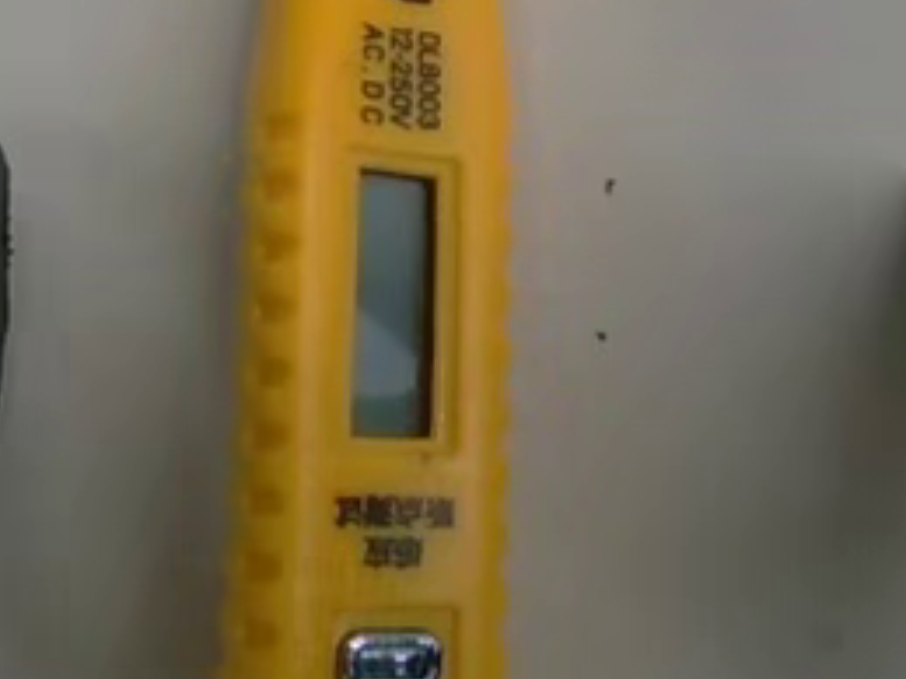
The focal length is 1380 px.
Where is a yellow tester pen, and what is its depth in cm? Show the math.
Position in the image: (376, 372)
Opposite edges: (251, 164), (507, 165)
Span in the image = sqrt((507 - 251)^2 + (165 - 164)^2) = 256 px
True span: about 1.7 cm
Depth = focal length * true span / span in the image = 1380 * 1.7 / 256 = 9.2 cm
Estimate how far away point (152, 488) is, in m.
0.095
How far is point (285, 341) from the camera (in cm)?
8.6
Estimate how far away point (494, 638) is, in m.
0.087
